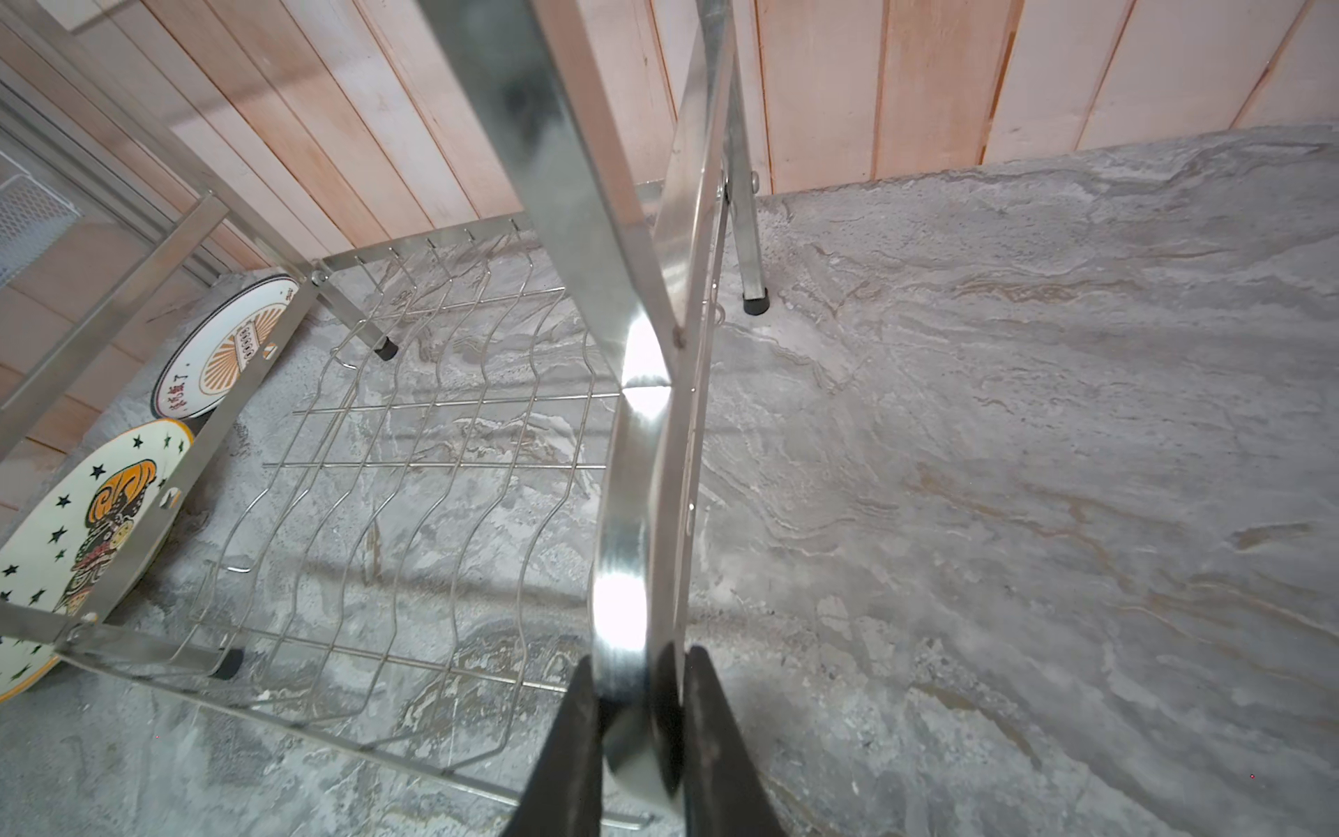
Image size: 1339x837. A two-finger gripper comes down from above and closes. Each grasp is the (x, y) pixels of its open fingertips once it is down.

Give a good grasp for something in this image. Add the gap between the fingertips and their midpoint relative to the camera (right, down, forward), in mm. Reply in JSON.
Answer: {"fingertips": [[362, 360], [396, 328]], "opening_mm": 37, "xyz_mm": [-220, -54, 403]}

